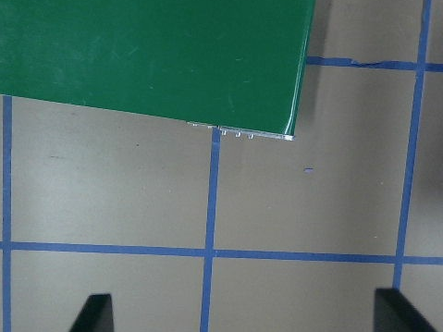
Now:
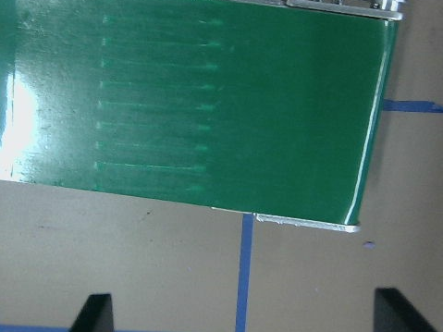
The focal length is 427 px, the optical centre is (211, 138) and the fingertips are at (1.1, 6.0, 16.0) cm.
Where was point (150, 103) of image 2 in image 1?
[134, 41]
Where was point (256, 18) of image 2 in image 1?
out of view
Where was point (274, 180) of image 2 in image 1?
[230, 100]
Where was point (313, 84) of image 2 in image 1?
[256, 31]
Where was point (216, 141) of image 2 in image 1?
[185, 71]
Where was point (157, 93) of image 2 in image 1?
[139, 34]
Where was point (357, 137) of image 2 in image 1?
[290, 70]
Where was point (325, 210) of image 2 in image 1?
[269, 123]
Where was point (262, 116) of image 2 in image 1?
[218, 53]
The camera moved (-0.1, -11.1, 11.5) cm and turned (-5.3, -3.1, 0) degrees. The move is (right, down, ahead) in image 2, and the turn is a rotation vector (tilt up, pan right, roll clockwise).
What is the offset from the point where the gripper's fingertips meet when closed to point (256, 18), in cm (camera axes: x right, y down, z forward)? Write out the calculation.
Match in image 1: out of view, so can't triangulate
Estimated depth ≈ 30.1 cm
Right of the camera = (x − centre x) × depth ÷ focal length = (256 − 211) × 30.1 ÷ 427 = 3.2 cm
Down from the camera = (y − centre y) × depth ÷ focal length = (18 − 138) × 30.1 ÷ 427 = -8.5 cm
From the fingertips = (right, down, depth) − fingertips = (3.2, -8.5, 30.1) − (1.1, 6.0, 16.0) = (2.1, -14.5, 14.1) cm
If I closed now, would that point be between the fingertips? no
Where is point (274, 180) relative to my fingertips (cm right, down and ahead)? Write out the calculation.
Match in image 1: (230, 100)
Lens distortion: small
Corrected for the turn = (230, 100) rotated by (5.3, 3.1, 0) degrees = (254, 60)
Shift in y = 60 − 180 = -120 px
Pixels from centre = 60 − 138 = -78 px
Depth = (focal length × move down − pixels from centre × move ahead) ÷ shift = (427 × (-11.1) − (-78) × 11.5) ÷ (-120) = (-4739.7 − (-897)) ÷ (-120) = -3842.7 ÷ (-120) = 32.0 cm
Right of the camera = (x − centre x) × depth ÷ focal length = (274 − 211) × 32.0 ÷ 427 = 4.7 cm
Down from the camera = (y − centre y) × depth ÷ focal length = (180 − 138) × 32.0 ÷ 427 = 3.1 cm
From the fingertips = (right, down, depth) − fingertips = (4.7, 3.1, 32.0) − (1.1, 6.0, 16.0) = (3.6, -2.9, 16.0) cm
If I closed now, would that point be between the fingertips? no
